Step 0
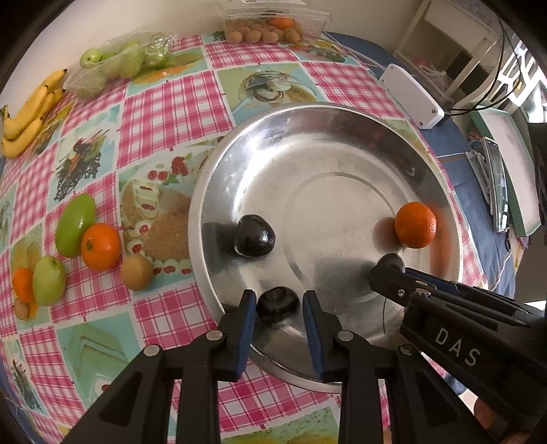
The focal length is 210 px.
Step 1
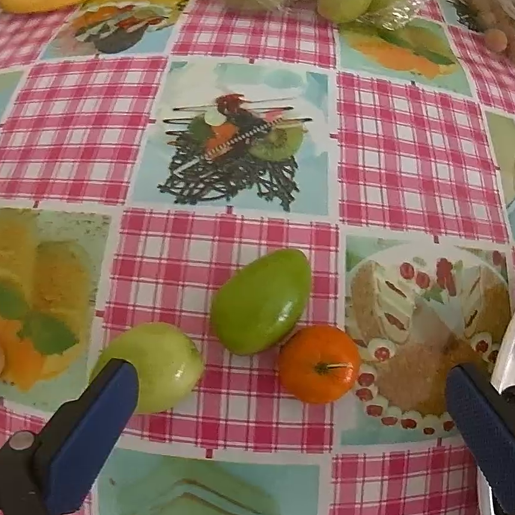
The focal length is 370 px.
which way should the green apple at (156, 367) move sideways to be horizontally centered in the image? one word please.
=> right
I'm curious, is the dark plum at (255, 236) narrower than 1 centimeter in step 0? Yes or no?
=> no
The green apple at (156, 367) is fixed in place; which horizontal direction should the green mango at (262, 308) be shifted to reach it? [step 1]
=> left
